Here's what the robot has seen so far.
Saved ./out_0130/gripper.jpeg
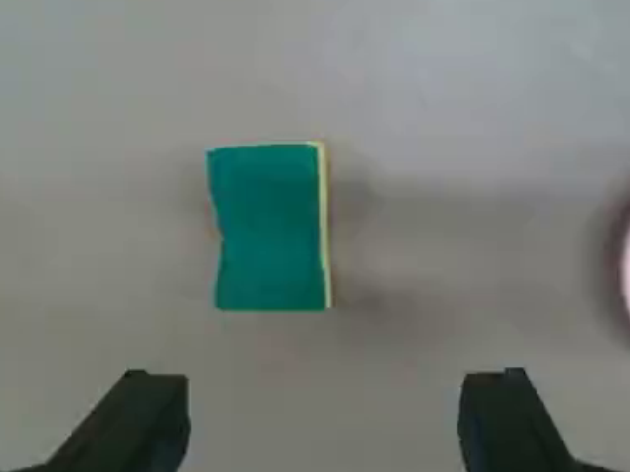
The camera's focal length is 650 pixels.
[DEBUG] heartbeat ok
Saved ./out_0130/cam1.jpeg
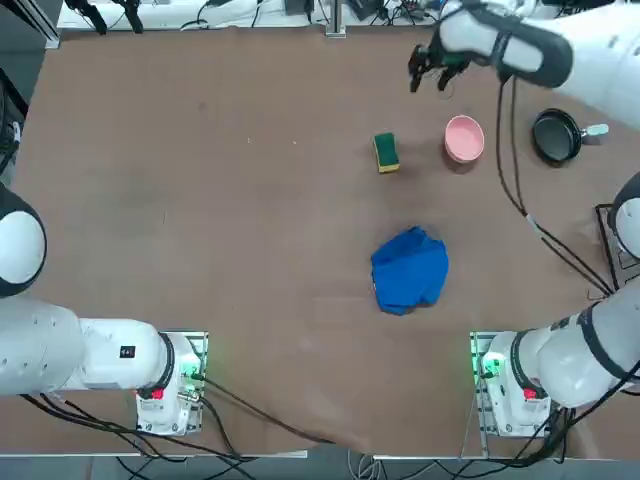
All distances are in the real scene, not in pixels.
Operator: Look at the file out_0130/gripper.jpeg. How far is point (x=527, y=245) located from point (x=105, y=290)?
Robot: 10.9 inches
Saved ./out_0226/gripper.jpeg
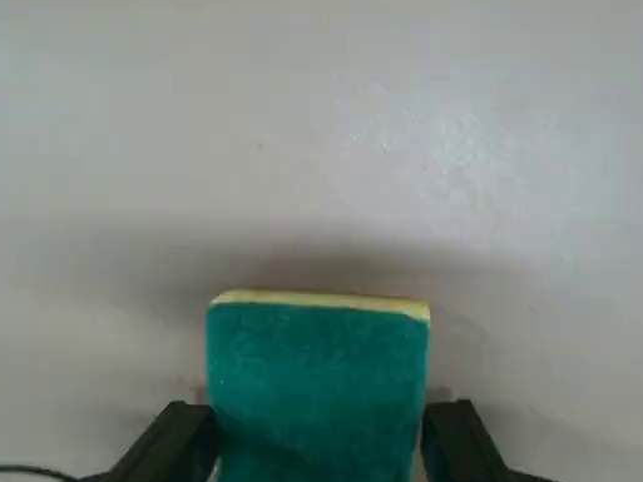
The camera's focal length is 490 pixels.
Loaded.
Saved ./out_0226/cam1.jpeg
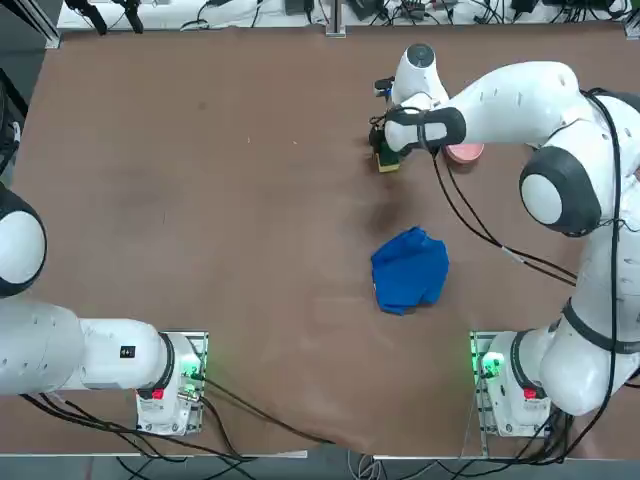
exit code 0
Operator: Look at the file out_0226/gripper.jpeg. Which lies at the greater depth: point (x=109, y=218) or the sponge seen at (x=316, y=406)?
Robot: point (x=109, y=218)
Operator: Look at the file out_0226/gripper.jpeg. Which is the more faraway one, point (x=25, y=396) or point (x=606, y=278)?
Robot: point (x=25, y=396)
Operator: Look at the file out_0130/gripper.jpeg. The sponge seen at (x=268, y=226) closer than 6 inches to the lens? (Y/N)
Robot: N
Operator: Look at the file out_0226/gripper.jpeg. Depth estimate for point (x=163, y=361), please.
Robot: 6.9 inches
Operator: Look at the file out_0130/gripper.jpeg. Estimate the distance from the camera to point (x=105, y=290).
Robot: 17.5 inches
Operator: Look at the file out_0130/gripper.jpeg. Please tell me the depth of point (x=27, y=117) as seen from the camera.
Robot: 16.9 inches
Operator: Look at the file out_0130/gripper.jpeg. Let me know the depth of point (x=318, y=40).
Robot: 15.1 inches
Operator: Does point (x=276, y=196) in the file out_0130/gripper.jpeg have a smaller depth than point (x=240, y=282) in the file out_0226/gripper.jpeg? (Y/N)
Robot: N
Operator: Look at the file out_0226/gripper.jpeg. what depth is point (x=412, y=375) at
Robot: 5.4 inches
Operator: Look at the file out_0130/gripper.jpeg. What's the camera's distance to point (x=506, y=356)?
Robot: 15.9 inches
